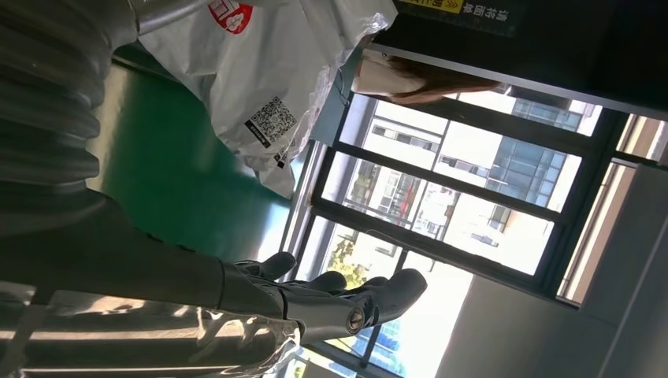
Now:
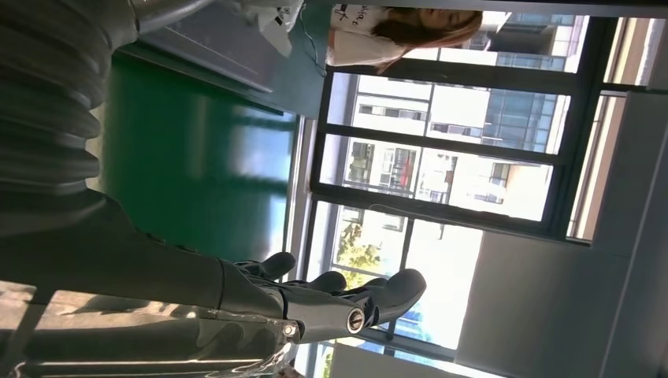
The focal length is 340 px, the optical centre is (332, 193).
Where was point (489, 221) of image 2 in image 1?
[481, 265]
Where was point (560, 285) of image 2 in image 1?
[543, 343]
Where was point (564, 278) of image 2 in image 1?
[548, 336]
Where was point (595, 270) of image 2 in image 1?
[580, 334]
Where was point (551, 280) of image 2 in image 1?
[534, 336]
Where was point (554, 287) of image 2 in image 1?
[537, 343]
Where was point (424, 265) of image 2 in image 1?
hidden
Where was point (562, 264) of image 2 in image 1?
[548, 322]
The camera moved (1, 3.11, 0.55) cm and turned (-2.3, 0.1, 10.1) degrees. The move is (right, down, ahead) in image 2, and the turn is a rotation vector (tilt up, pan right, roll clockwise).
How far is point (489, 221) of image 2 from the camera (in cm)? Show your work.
In image 1: (481, 265)
Lens distortion: small
Without the rotation = (481, 265) rotated by (2.3, -0.1, -10.1) degrees = (488, 224)
Parallax in y = 224 − 221 = 3 px, too small to triangulate
Depth ≈ 264.8 cm
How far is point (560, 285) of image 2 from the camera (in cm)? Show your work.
In image 1: (543, 343)
Lens distortion: small
Without the rotation = (543, 343) rotated by (2.3, -0.1, -10.1) degrees = (561, 289)
Parallax in y = 289 − 285 = 4 px, too small to triangulate
Depth ≈ 238.3 cm
